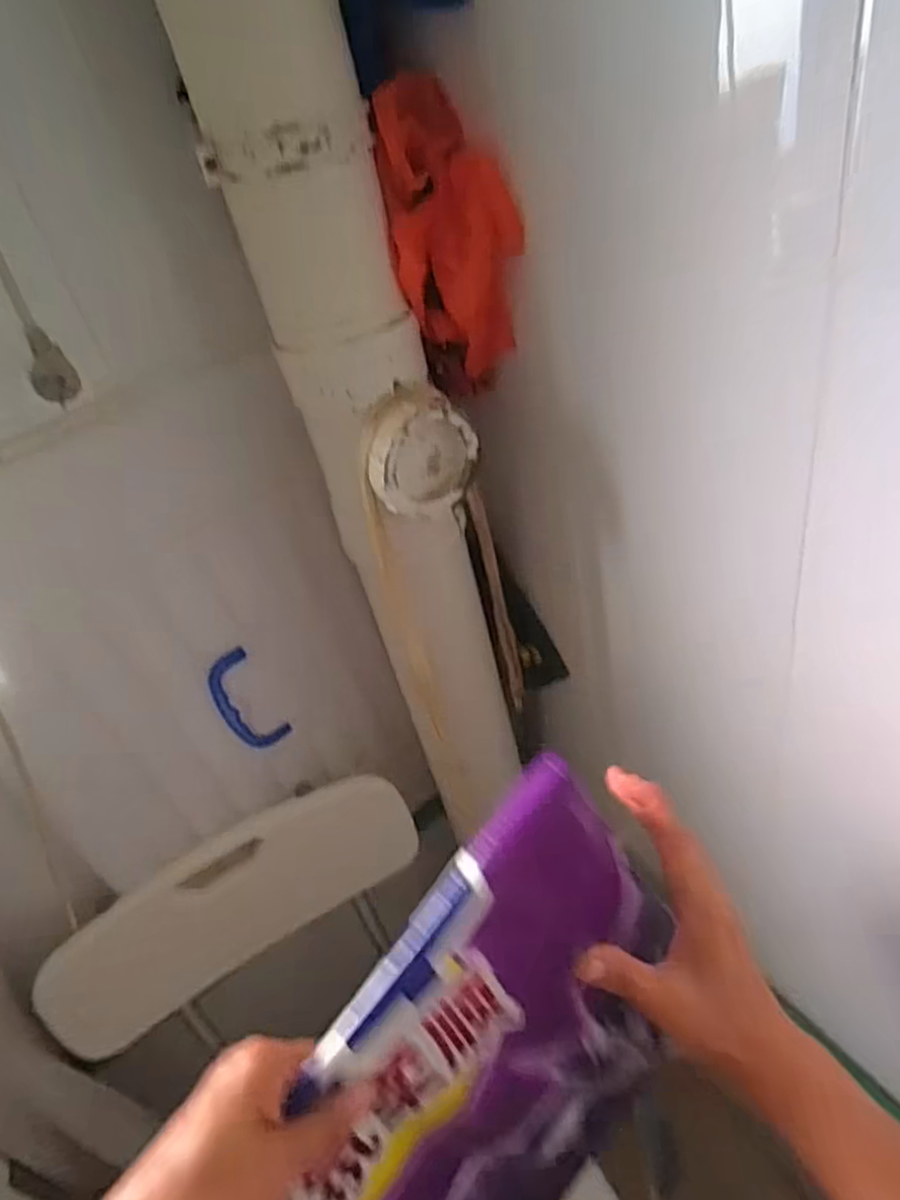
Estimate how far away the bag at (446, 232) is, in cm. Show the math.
Edges: (425, 70), (480, 389)
True size ≈ 24.3 cm
Size in pixels = sqrt((480 - 425)^2 + (389 - 70)^2) = 324 px
Focal length ≈ 720 px
Distance = focal length * true size / size in pixels = 720 * 24.3 / 324 = 54.0 cm
